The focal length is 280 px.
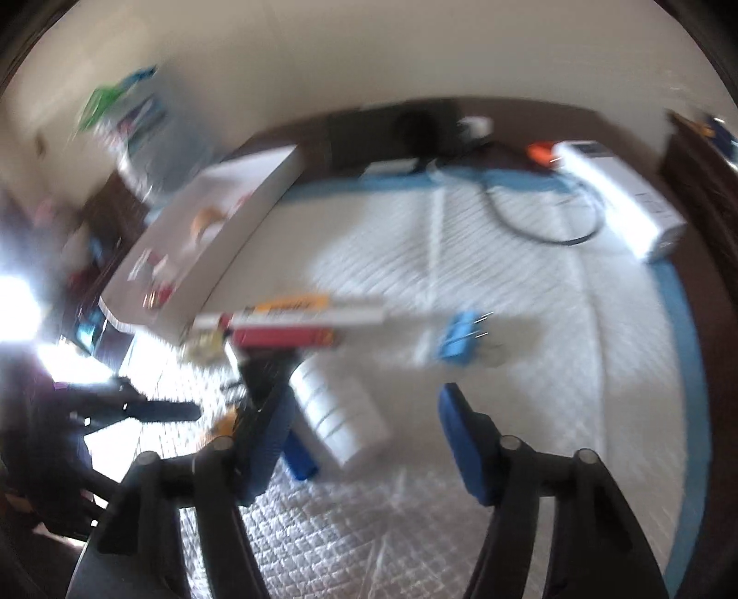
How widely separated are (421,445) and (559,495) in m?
0.09

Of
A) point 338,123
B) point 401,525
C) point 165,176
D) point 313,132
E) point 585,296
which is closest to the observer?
point 401,525

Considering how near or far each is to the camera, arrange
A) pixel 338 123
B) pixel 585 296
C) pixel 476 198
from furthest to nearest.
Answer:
pixel 338 123, pixel 476 198, pixel 585 296

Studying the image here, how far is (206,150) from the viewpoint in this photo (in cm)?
62.1

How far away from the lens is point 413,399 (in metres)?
0.16

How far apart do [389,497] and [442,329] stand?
10.8 centimetres

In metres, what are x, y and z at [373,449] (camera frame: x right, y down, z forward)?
(0.003, 0.068, 0.128)

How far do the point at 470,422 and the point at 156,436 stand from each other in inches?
10.09

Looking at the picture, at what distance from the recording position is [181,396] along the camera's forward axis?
202 mm

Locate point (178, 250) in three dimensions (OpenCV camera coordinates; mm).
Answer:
(-277, -88, 345)

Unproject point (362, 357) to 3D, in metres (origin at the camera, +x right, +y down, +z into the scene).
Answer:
(-0.003, 0.030, 0.182)

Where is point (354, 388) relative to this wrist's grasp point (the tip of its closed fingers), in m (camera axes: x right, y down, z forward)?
(-0.008, 0.004, 0.016)

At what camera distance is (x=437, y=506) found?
120 millimetres

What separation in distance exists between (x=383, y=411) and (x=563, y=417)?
0.11 metres

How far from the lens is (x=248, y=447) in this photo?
0.07m

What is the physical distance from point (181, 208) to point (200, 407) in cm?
40.2

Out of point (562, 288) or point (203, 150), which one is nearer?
point (562, 288)

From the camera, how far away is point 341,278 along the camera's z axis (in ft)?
0.74

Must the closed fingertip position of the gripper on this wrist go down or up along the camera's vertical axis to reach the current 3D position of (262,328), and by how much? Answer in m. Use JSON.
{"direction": "up", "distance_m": 0.024}

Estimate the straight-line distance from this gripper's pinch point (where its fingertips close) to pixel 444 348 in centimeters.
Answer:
6.0

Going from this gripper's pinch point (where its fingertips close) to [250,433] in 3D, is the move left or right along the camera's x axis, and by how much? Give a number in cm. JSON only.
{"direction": "left", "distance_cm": 3.8}

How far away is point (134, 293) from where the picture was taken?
1.073 feet

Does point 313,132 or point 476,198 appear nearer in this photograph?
point 476,198

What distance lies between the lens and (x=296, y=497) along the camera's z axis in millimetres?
139

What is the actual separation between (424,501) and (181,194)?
0.55 m

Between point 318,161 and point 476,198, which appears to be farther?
point 318,161

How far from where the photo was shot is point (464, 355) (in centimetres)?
15.6
